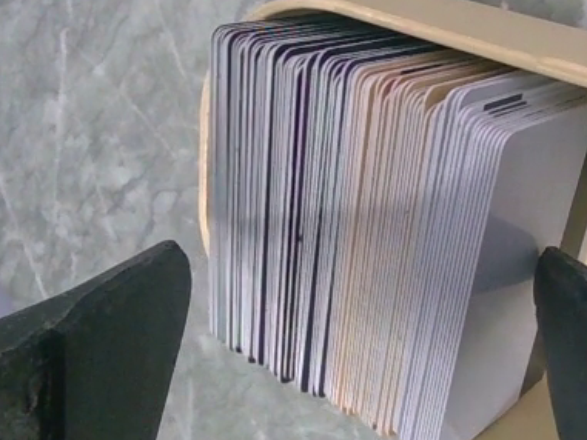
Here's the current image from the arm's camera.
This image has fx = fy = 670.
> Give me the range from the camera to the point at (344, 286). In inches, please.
approx. 5.5 inches
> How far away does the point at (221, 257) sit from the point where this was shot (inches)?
approx. 6.3 inches
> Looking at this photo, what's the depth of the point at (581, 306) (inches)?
approx. 4.3 inches
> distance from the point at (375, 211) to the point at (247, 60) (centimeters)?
approx. 4.0 centimeters
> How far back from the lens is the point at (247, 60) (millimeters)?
approx. 134 millimeters
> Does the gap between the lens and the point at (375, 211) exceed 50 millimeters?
yes
